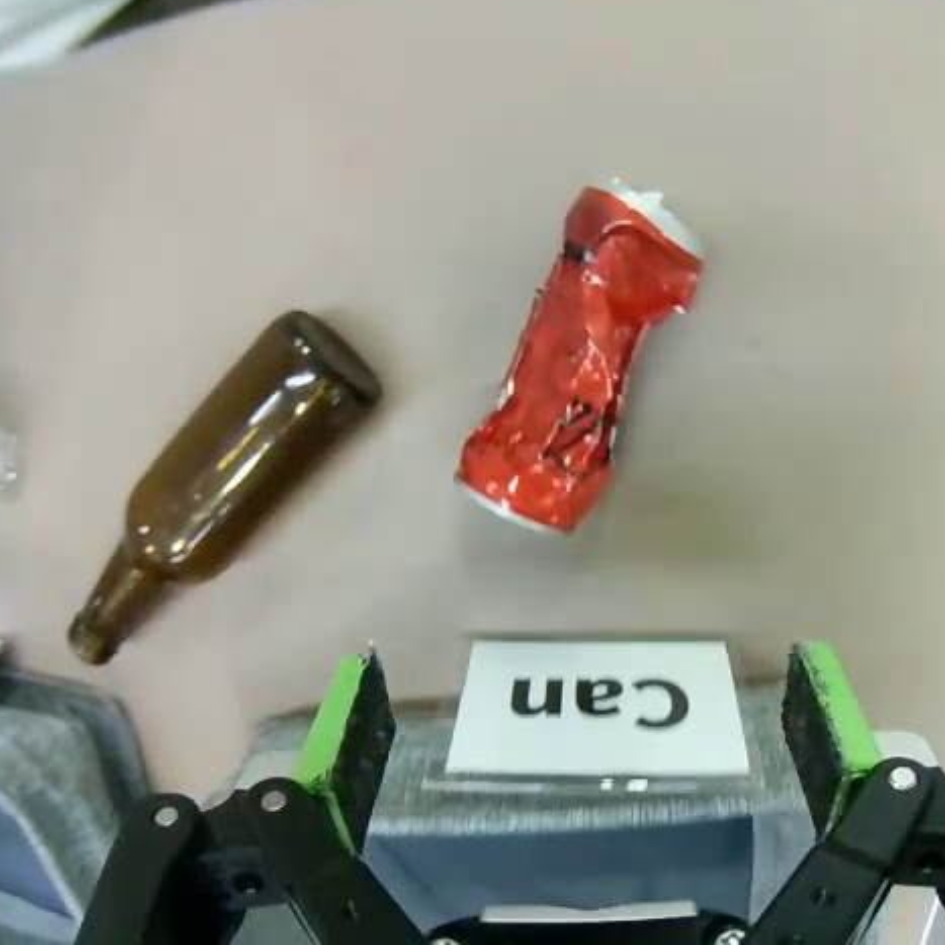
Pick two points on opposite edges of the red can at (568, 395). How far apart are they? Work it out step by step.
Real size ≈ 12.9 cm
Opposite edges: (514, 517), (659, 192)
Size in pixels = sqrt((659 - 514)^2 + (517 - 192)^2) = 356 px
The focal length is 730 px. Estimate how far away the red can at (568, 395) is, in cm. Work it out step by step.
Depth = focal length * real size / size in pixels = 730 * 12.9 / 356 = 26.5 cm
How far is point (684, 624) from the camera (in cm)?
31.7
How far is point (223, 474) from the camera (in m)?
0.26
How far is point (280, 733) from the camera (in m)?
0.31
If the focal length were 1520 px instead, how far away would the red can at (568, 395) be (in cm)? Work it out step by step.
Depth = focal length * real size / size in pixels = 1520 * 12.9 / 356 = 55.1 cm
